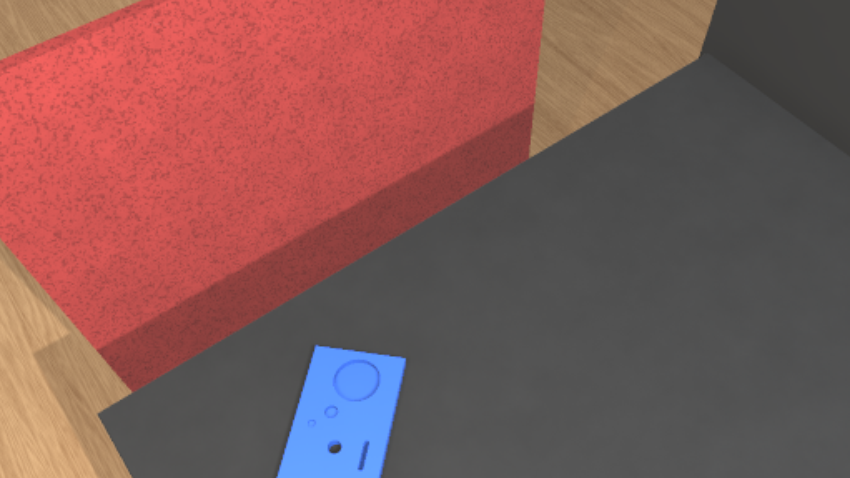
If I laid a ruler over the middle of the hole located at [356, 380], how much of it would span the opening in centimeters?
4.8 cm
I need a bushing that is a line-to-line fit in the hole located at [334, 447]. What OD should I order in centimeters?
1.4 cm
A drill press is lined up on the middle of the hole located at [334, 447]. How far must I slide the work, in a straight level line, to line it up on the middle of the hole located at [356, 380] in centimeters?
7.4 cm
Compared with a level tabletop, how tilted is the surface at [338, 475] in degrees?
0°
